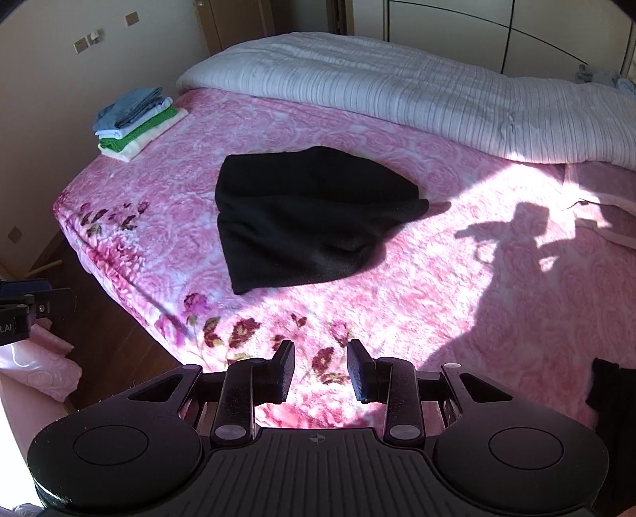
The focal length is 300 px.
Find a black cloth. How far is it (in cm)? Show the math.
Position in the image: (301, 218)
Edges: (217, 227), (418, 198)
Size in the image = sqrt((418 - 217)^2 + (227 - 198)^2) = 203 px
Physical size: about 43.0 cm
Depth = focal length * physical size / size in the image = 300 * 43.0 / 203 = 63.5 cm
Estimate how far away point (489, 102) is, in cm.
67.7
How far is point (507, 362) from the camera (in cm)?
42.5
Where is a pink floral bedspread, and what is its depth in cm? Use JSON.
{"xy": [493, 284], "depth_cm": 50.4}
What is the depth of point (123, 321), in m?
1.09
